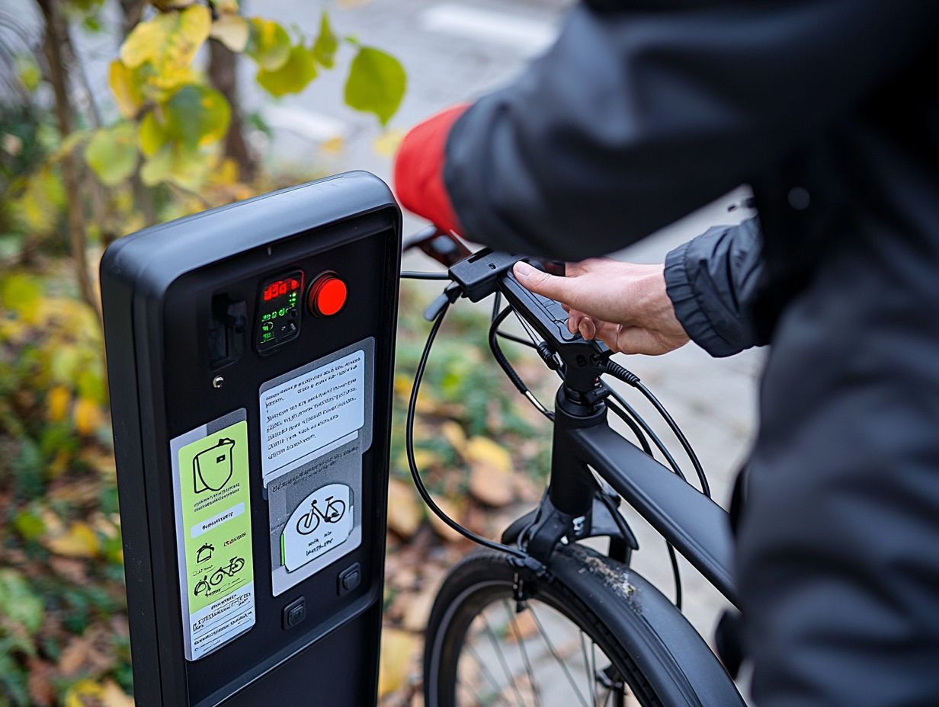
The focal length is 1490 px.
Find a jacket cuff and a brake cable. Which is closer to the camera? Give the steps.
Jacket cuff: at (692, 306), depth: about 143.8 cm
Brake cable: at (416, 471), depth: about 158.3 cm
Depths: 143.8 < 158.3
Answer: jacket cuff
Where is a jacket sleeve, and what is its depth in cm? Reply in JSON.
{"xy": [719, 287], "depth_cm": 142.2}
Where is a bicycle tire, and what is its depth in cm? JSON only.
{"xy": [575, 597], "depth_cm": 160.0}
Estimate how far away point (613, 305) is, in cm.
147.7
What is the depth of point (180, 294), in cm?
128.5
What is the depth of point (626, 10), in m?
1.08
